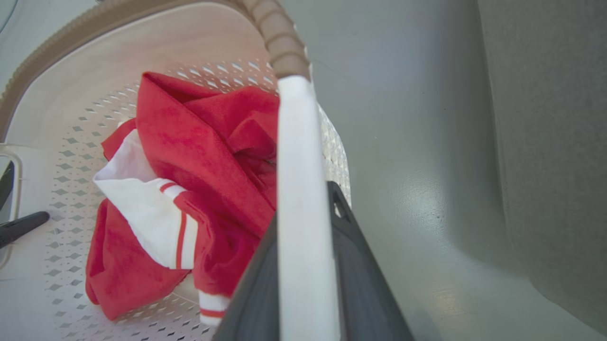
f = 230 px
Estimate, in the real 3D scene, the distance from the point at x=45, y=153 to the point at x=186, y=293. approximately 181 millimetres
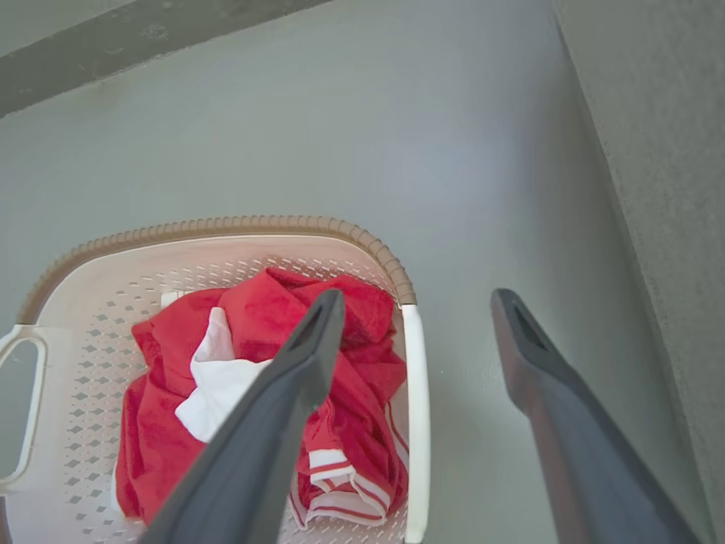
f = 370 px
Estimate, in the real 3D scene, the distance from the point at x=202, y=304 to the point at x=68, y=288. approximately 91 millimetres
